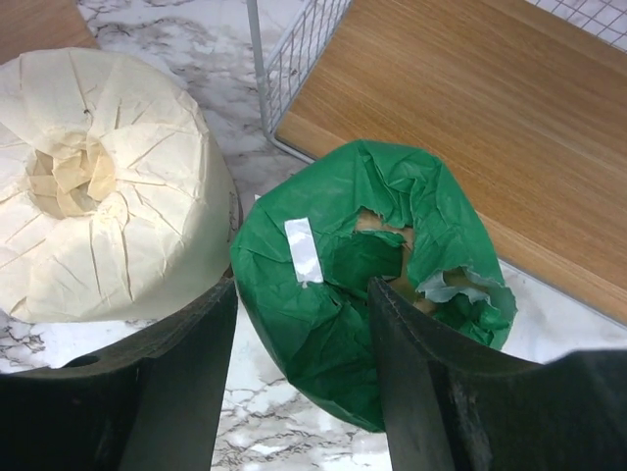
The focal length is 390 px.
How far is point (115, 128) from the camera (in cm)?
15.6
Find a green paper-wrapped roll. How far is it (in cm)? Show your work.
Pixel: (312, 326)
Edges: (268, 350), (473, 211)
Apparent size = sqrt((473 - 268)**2 + (350 - 211)**2) = 248 px
Actual size ~ 9.6 cm
Depth = focal length * actual size / apparent size = 390 * 9.6 / 248 = 15.1 cm
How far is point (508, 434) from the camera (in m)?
0.05
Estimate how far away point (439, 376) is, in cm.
6.2
